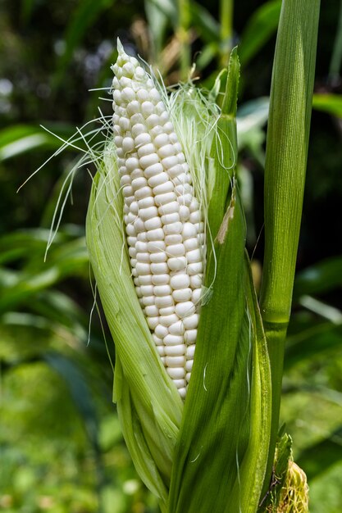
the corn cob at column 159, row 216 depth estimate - 39 centimetres
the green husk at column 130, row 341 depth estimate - 40 centimetres
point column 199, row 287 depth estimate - 39 centimetres
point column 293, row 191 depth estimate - 37 centimetres
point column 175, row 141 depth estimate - 40 centimetres
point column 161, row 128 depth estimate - 39 centimetres
